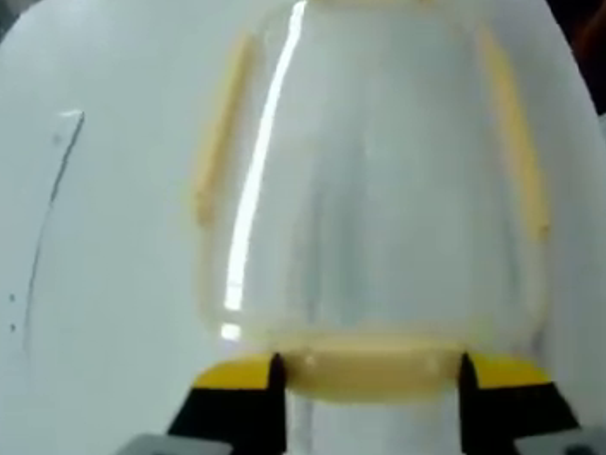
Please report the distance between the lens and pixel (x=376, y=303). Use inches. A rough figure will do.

Approximately 9 in

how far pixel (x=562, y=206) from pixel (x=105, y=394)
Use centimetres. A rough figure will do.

Approximately 41 cm

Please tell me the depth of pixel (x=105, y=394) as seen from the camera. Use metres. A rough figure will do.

Approximately 0.25 m

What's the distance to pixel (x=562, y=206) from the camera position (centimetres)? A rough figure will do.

Approximately 23 cm

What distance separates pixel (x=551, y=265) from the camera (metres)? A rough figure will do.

Approximately 0.22 m

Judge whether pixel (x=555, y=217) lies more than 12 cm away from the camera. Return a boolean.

True

